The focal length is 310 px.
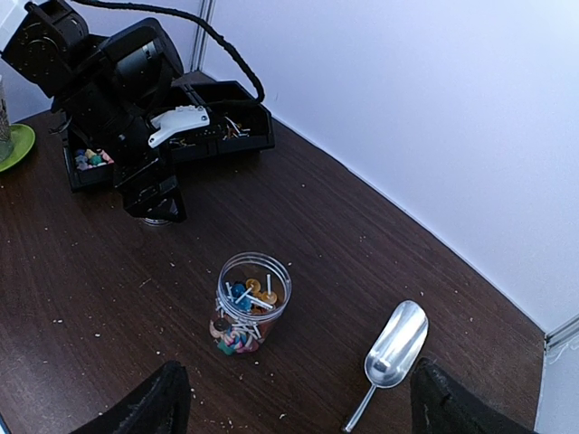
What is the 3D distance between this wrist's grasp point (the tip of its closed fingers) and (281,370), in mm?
256

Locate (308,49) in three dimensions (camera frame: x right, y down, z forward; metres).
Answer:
(0.030, -0.361, 0.603)

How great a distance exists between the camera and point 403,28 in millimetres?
469

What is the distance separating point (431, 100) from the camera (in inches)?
19.67

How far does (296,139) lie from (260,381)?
1.645 ft

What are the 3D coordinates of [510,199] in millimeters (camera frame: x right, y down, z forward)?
(404, -29, 474)

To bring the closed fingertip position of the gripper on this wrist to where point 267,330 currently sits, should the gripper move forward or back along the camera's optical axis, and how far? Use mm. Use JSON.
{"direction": "forward", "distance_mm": 199}

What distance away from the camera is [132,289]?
0.325 m

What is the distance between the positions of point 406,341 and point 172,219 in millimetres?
321

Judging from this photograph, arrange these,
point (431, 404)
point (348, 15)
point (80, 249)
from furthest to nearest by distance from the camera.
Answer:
point (348, 15), point (80, 249), point (431, 404)

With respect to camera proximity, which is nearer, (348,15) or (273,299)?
(273,299)

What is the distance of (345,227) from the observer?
1.686 feet

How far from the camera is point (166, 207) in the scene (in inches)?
13.50

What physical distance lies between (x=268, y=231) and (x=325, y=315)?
0.488ft

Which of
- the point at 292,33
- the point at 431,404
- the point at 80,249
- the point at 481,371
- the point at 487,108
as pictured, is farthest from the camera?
the point at 292,33

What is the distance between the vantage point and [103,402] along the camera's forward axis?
227 mm

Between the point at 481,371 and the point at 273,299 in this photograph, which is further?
the point at 481,371

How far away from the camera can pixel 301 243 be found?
1.503 feet

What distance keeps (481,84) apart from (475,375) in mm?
480

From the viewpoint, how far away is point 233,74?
757 millimetres

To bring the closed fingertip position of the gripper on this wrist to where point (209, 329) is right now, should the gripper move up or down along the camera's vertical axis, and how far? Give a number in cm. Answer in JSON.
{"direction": "down", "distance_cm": 7.6}

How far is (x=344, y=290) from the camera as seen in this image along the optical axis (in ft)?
1.385

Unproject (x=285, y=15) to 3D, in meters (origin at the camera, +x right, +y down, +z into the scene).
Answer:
(-0.020, -0.449, 0.594)

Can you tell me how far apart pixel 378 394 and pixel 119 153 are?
16.18 inches

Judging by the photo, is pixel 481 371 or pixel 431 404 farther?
pixel 481 371

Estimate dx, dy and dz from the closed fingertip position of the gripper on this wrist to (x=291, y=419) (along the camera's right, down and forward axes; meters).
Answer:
(-0.004, 0.165, 0.186)

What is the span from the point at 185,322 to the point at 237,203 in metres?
0.211
